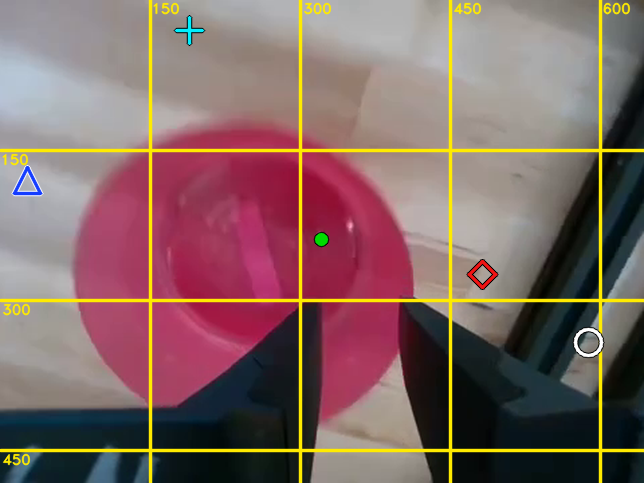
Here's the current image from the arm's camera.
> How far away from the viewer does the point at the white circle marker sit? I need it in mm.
Around 208mm.
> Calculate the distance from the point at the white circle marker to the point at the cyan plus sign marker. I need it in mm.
Around 226mm.
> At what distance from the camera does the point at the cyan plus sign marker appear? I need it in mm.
Around 168mm.
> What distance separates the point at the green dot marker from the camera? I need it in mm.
Around 190mm.
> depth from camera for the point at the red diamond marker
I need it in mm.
Around 202mm.
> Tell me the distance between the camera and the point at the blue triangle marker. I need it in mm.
Around 185mm.
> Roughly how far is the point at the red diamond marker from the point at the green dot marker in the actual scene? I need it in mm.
Around 78mm.
